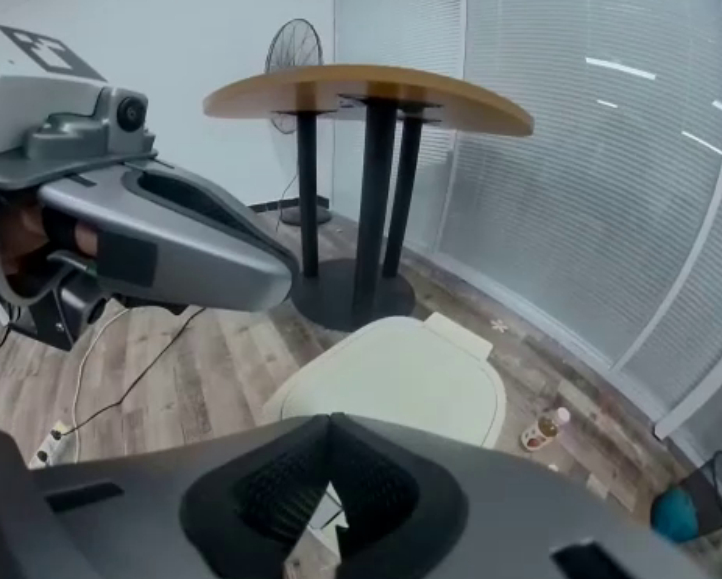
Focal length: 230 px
[request] I need to know: is the table located at (364, 95) nearer the camera than the wood floor located at (161, 373) is? Reply YES or NO.
[reply] YES
[request] Say whether the point at (322, 211) is located less than 80 cm from the camera that shot this. Reply YES or NO.
[reply] NO
[request] Between the point at (209, 161) and the point at (527, 147), which is nearer the lens?
[reply] the point at (527, 147)
[request] Is distance camera to the point at (412, 312) smaller than 200 cm? Reply YES or NO.
[reply] YES
[request] how far between the table located at (364, 95) and the point at (209, 161)
Report lengths in cm. A rough figure will do.
[reply] 157 cm
[request] closer one? the point at (275, 147) / the point at (516, 384)
[reply] the point at (516, 384)
[request] Please report the distance between the lens and the point at (445, 175). Report lengths in cm. A rough figure will do.
[reply] 116 cm
